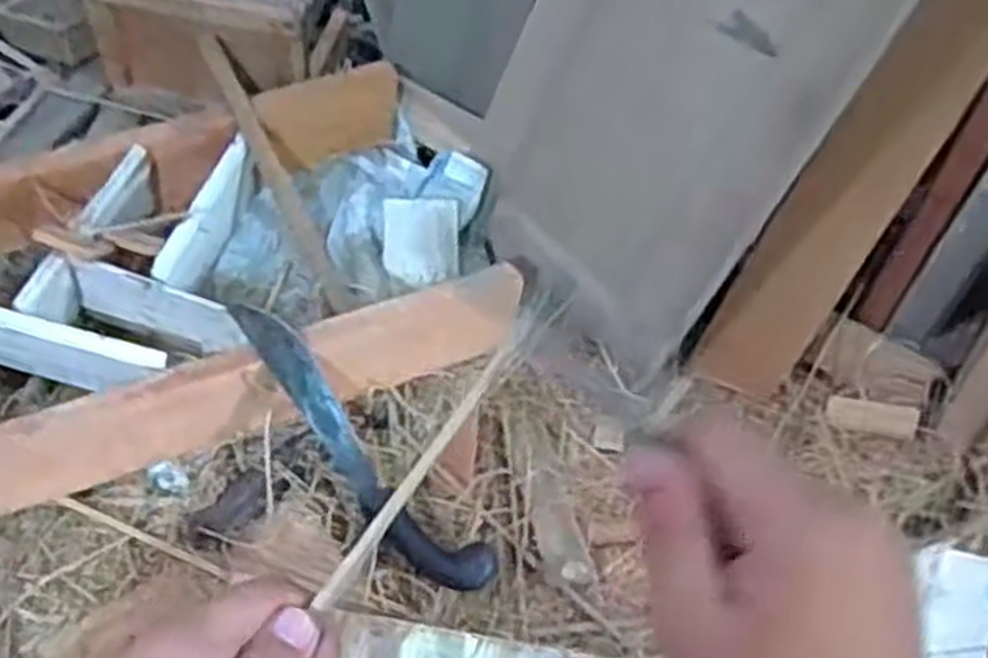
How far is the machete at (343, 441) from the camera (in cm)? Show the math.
Edge pixels: (228, 305), (483, 589)
True span ≈ 37.5 cm
Apparent span = √((483 − 228)² + (589 − 305)²) = 382 px
Focal length ≈ 1010 px
Distance from the camera = focal length × true span ÷ apparent span = 1010 × 37.5 ÷ 382 = 99.1 cm
